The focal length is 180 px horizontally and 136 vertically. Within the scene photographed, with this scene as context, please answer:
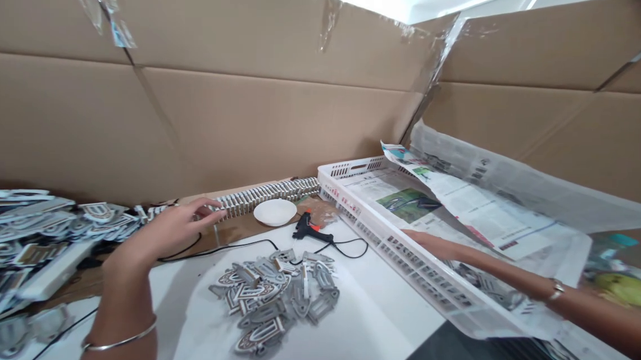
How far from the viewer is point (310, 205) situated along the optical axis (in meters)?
0.568

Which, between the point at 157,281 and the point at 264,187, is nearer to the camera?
the point at 157,281

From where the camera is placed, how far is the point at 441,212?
1.845 feet

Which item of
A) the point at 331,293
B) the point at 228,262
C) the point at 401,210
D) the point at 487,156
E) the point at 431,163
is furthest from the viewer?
the point at 431,163

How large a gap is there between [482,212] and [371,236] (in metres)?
0.311

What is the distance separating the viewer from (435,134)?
53.2cm

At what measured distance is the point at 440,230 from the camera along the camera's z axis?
0.485 meters

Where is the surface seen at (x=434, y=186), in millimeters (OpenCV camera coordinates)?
(334, 26, 518)

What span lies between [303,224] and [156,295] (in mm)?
334

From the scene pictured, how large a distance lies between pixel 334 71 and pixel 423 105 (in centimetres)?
43.2

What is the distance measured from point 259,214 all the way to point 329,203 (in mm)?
218

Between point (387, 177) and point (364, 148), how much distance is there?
0.602 feet

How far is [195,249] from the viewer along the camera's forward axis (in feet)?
1.386

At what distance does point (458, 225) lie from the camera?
0.513m

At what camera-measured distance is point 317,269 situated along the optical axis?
360mm

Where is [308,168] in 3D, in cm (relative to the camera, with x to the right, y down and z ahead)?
(-4.4, -5.7, 64.4)

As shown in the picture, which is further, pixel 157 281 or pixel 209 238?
pixel 209 238

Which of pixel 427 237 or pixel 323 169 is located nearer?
pixel 427 237

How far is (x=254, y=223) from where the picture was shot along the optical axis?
1.653ft

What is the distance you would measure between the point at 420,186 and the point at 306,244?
0.502 m

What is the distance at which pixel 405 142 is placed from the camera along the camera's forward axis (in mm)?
794

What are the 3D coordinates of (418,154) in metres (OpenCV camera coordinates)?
(0.389, -0.135, 0.707)

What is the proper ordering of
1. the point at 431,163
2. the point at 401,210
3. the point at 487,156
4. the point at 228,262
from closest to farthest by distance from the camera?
the point at 228,262 → the point at 487,156 → the point at 401,210 → the point at 431,163
